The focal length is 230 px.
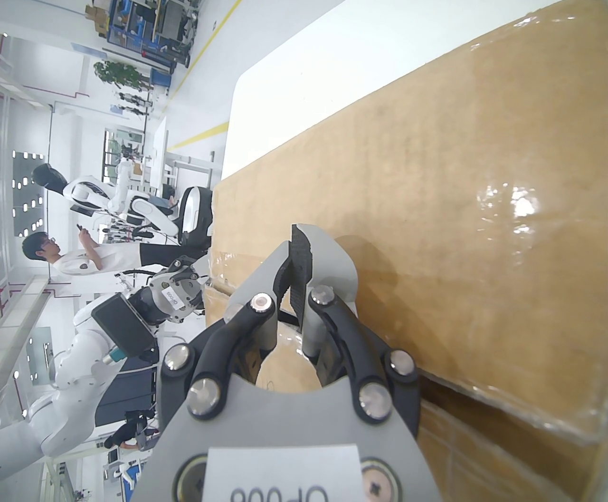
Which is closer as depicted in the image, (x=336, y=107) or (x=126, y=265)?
(x=336, y=107)

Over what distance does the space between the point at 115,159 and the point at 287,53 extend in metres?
8.135

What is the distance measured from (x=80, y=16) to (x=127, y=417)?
8.012 m

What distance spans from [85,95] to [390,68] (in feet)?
28.815

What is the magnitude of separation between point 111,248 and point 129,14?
221.05 inches

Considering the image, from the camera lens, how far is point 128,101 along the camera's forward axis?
20.085 ft

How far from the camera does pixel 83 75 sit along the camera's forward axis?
17.742ft

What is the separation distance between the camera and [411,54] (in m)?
0.245

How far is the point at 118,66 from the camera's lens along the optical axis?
5025 mm

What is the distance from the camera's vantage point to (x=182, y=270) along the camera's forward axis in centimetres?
33.4

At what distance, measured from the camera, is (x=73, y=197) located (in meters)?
1.645

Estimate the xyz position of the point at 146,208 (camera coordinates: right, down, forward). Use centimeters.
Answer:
(-137.9, -27.8, 203.4)

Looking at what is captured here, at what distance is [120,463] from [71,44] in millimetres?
8349

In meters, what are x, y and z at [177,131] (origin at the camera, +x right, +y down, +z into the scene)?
(-2.316, -2.074, 4.301)

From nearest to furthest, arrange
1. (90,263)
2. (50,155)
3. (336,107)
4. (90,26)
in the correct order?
(336,107)
(90,263)
(90,26)
(50,155)

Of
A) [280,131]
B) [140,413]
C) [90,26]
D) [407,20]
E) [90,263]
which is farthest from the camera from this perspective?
[90,26]

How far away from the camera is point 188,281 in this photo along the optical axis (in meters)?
0.338

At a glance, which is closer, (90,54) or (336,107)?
(336,107)

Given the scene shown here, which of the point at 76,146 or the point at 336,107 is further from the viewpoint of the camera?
the point at 76,146

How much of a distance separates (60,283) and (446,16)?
855.9 centimetres

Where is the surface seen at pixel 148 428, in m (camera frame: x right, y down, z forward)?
(-2.635, 3.353, 3.723)

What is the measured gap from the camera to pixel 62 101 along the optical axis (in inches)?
215.94

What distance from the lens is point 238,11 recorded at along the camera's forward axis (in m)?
2.331
